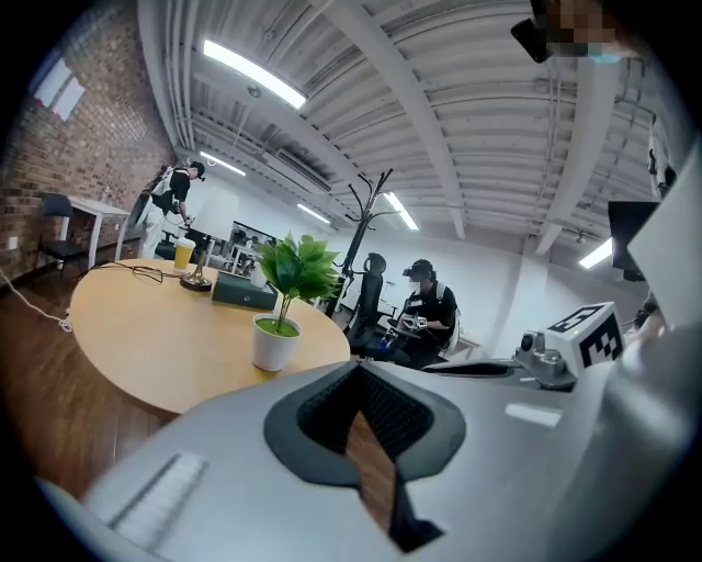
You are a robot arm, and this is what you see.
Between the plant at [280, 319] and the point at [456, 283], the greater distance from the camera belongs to the point at [456, 283].
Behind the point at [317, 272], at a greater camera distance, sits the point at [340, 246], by 14.6 feet.
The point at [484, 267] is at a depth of 9.5 feet.
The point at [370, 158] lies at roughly 7.9 feet from the camera.
